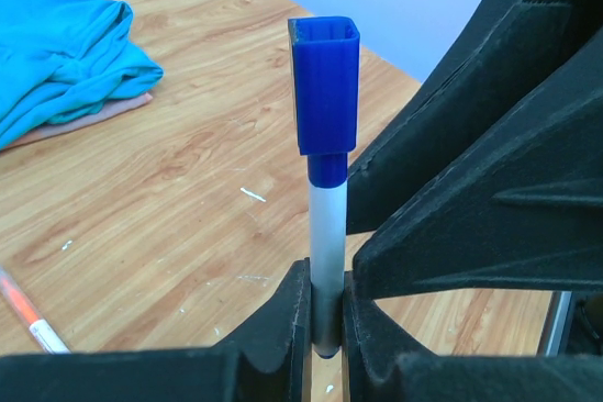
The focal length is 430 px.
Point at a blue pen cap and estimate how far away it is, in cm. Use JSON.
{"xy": [325, 43], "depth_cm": 7.0}
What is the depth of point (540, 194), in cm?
9.3
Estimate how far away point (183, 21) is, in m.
0.550
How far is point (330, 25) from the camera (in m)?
0.076
